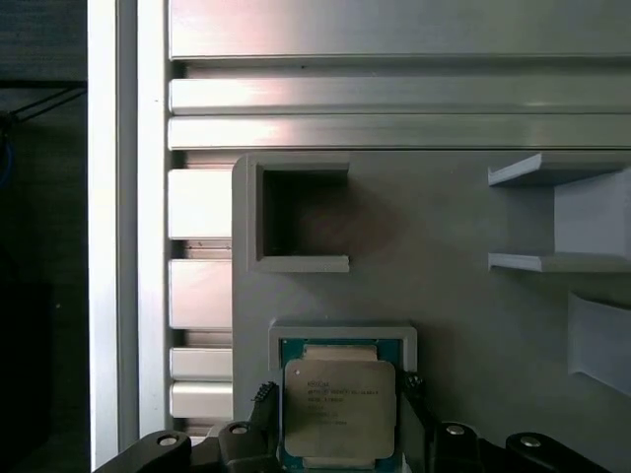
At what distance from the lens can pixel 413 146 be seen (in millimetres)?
169

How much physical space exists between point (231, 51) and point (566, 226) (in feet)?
0.52

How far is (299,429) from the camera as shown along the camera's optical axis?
0.15 metres

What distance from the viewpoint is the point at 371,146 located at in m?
0.17

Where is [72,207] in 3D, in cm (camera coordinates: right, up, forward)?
(-64.6, 9.2, 103.5)

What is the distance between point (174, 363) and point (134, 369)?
20mm

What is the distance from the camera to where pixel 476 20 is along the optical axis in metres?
0.17

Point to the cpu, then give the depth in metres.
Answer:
(341,410), 0.149 metres

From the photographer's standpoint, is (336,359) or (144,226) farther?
(144,226)

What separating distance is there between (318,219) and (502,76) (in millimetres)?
101

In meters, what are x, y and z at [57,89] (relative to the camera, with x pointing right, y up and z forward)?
(-0.633, 0.377, 0.953)

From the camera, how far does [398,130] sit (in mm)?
169

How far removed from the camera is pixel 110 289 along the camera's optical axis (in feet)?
0.57

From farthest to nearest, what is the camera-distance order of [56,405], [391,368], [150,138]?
[56,405]
[150,138]
[391,368]

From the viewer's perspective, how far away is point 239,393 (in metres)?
0.17

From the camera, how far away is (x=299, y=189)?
0.17m

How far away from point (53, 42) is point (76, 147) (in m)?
0.29
